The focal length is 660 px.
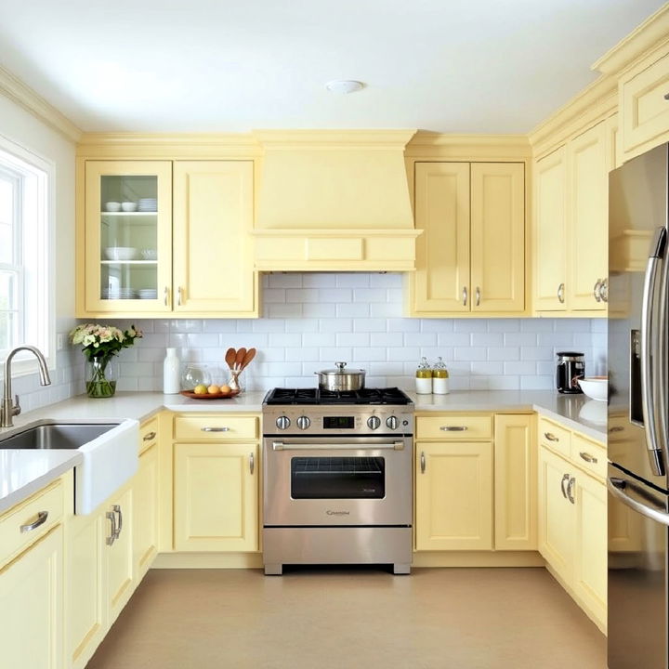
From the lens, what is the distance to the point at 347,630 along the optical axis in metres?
2.92

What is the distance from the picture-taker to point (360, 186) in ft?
12.3

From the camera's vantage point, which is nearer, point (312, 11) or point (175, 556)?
point (312, 11)

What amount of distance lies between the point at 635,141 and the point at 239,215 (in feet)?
7.24

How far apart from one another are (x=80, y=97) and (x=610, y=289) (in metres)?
2.57

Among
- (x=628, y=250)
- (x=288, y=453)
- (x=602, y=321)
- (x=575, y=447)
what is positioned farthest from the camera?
(x=602, y=321)

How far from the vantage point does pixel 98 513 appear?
2484 mm

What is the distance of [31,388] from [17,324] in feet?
1.15

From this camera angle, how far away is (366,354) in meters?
4.19

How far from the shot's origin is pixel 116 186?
387cm

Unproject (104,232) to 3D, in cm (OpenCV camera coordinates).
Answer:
(-135, -60, 387)

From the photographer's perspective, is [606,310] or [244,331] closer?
[606,310]

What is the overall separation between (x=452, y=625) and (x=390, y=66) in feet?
8.12

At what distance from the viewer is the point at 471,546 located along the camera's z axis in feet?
11.8

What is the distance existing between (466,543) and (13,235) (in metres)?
2.87

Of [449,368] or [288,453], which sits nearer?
[288,453]

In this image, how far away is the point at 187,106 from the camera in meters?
3.32

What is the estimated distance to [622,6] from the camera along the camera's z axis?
7.51 ft

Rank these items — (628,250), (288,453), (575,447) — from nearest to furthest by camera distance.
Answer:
(628,250)
(575,447)
(288,453)

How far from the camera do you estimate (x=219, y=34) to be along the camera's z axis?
2510 mm

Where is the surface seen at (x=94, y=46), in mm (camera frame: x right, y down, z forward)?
(-953, -1141, 2617)

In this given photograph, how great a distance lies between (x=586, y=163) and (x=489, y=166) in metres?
0.76

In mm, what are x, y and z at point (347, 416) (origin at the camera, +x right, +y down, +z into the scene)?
(67, 440, 3527)
